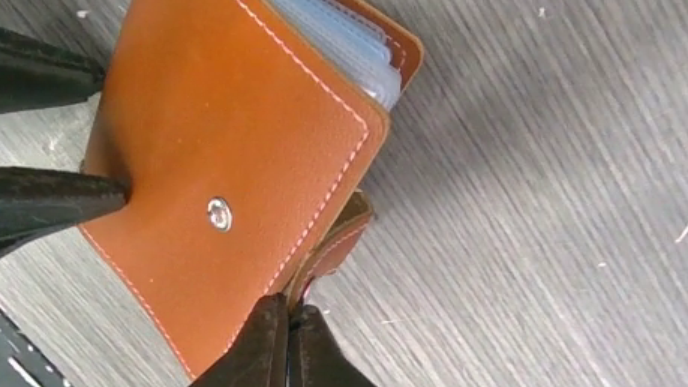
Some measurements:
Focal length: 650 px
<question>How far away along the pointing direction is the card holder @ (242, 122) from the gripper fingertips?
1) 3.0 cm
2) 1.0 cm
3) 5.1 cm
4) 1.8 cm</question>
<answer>1) 3.0 cm</answer>
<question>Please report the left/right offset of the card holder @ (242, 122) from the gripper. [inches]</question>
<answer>left 0.4 in</answer>
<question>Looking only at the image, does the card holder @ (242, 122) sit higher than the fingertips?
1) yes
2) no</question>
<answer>1) yes</answer>
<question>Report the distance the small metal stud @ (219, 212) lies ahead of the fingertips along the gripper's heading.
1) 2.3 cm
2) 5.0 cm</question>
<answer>1) 2.3 cm</answer>
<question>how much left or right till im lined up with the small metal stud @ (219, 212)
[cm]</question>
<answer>left 1.7 cm</answer>
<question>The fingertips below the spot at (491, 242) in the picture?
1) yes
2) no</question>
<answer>1) yes</answer>
